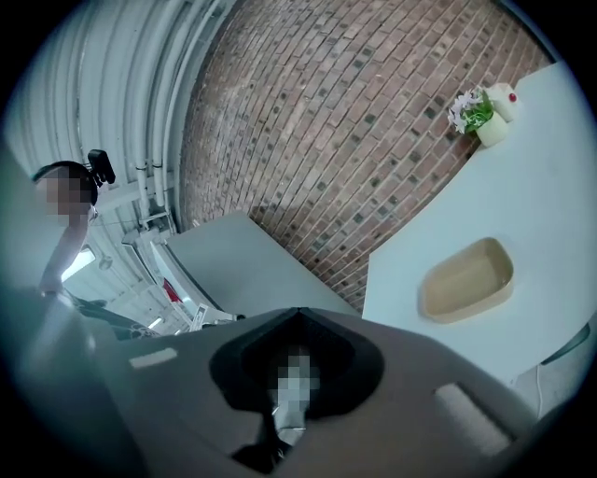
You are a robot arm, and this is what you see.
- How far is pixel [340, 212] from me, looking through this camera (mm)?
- 636 mm
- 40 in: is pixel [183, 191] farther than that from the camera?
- Yes
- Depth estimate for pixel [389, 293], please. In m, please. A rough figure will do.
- 0.35 m
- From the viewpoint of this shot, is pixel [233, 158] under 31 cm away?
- No
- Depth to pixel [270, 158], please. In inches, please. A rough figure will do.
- 26 in
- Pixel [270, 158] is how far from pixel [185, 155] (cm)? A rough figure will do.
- 101 cm
